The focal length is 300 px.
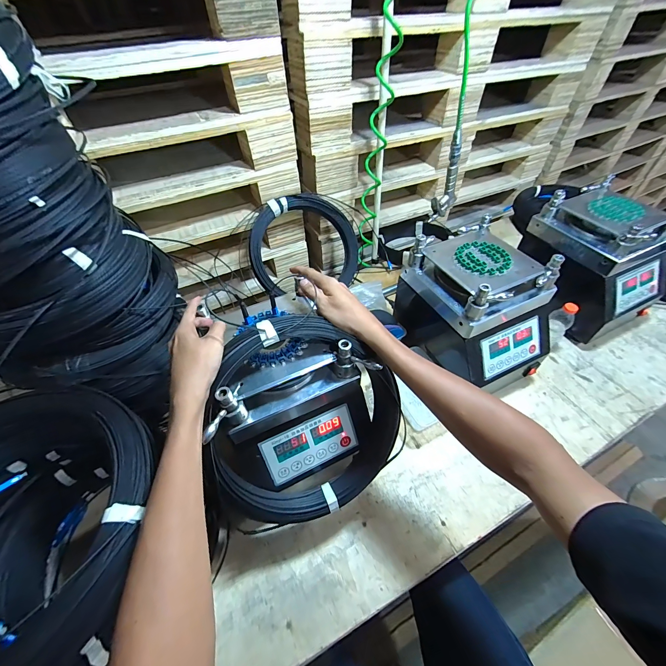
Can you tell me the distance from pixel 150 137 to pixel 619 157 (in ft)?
6.143

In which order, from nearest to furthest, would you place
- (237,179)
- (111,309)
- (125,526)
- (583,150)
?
(125,526), (111,309), (237,179), (583,150)

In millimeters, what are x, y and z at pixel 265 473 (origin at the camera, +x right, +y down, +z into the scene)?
(-105, 220, 469)

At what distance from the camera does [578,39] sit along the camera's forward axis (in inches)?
34.89

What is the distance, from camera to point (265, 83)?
65.6 cm

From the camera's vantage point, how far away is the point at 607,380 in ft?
2.307

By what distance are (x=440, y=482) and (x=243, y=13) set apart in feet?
3.179

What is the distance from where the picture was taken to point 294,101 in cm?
76.2

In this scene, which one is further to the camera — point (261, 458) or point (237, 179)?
point (237, 179)

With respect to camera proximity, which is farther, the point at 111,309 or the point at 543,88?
the point at 543,88

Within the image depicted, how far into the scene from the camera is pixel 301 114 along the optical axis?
2.481 feet

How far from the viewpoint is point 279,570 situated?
497 millimetres

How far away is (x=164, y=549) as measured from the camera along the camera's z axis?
0.269 metres

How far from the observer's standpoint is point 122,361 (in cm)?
55.4

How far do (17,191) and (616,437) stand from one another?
1.088 metres

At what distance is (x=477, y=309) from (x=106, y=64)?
80.3 cm

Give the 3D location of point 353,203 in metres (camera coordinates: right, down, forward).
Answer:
(0.064, -0.404, 0.932)

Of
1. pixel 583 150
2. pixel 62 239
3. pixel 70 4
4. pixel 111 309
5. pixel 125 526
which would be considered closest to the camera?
pixel 125 526

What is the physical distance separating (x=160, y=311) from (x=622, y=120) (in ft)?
6.258

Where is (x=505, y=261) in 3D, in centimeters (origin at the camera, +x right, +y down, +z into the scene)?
(33.0, -13.7, 57.4)

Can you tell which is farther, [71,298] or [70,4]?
[70,4]

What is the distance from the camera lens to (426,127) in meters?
0.875

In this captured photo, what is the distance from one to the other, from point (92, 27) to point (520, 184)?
239.4 cm
